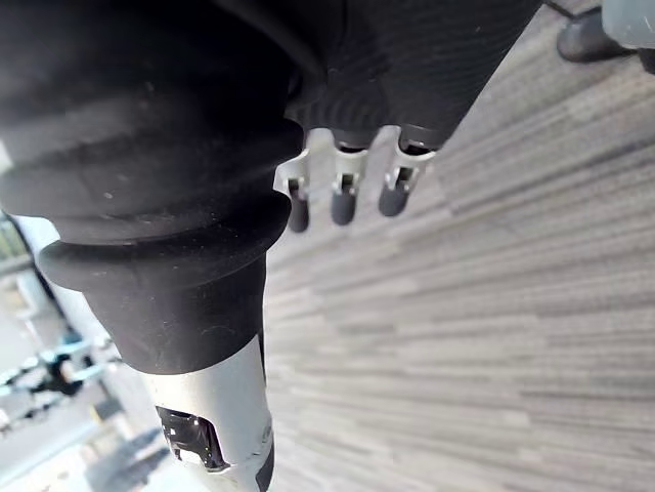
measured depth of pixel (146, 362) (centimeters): 7.1
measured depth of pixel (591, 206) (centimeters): 47.1
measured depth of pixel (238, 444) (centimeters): 8.0
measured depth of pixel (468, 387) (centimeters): 75.0
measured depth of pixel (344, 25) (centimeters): 6.2
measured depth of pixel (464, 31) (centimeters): 7.0
